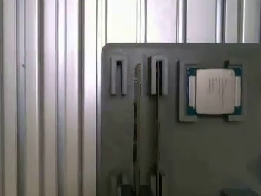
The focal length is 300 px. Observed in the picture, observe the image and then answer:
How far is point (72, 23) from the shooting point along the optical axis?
293mm

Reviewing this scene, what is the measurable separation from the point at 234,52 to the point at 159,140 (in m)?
0.112

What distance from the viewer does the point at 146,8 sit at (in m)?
0.299

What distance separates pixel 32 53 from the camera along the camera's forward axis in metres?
0.289

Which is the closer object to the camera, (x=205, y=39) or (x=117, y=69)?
(x=117, y=69)

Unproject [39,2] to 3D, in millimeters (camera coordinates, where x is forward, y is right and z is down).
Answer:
(290, -90, -94)

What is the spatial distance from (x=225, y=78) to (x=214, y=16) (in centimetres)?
6.6

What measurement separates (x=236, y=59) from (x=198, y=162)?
0.347ft

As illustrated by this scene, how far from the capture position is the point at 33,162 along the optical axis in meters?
0.290

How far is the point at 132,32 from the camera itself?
11.68 inches

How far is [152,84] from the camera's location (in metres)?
0.269

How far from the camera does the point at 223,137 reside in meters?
0.299

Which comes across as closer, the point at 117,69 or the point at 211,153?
the point at 117,69

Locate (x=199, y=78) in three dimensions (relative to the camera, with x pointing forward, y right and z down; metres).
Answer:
(0.282, 0.064, -0.018)

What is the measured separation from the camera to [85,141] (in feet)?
0.967

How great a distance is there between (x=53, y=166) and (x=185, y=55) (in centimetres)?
16.9
